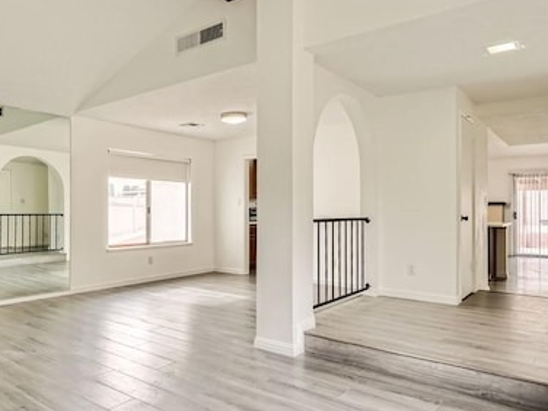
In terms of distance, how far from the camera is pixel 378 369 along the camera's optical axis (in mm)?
3221

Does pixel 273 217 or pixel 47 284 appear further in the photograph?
pixel 47 284

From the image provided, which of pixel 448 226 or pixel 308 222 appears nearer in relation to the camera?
pixel 308 222

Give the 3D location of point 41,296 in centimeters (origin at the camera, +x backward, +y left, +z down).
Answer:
(-512, 312, 122)

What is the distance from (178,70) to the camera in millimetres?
4405

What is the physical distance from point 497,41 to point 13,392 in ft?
14.1

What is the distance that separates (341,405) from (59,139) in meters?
4.90

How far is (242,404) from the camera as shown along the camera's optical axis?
8.29 feet

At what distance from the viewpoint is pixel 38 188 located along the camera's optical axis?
5.26 metres

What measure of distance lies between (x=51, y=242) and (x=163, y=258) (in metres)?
1.97

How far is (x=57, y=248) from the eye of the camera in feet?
18.0

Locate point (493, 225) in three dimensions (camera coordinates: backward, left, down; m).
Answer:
(-6.94, -3.18, 0.30)

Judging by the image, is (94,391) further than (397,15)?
No

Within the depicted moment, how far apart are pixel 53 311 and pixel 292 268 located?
3.03m

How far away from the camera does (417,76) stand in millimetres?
4427

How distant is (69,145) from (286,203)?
3.70m

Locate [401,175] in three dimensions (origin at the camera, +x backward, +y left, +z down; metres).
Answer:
(-5.11, -1.39, -0.34)

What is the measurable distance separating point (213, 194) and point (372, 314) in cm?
448

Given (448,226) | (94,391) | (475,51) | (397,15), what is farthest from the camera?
(448,226)

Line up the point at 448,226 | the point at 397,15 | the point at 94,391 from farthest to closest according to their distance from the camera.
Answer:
the point at 448,226, the point at 397,15, the point at 94,391

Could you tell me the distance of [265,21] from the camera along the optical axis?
3.54 m

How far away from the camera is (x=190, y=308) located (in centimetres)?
490

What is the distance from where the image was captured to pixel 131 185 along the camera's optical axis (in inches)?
264
